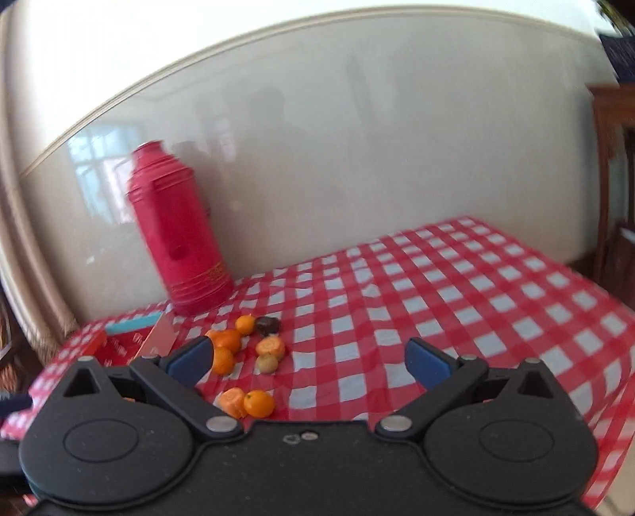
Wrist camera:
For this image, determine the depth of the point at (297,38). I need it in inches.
19.9 inches

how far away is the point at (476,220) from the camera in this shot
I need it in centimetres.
60.2 centimetres

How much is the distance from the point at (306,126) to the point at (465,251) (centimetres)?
41.2 centimetres

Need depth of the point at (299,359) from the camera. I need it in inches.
14.5 inches

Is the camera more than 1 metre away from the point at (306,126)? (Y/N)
N

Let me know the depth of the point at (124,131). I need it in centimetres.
56.2 centimetres

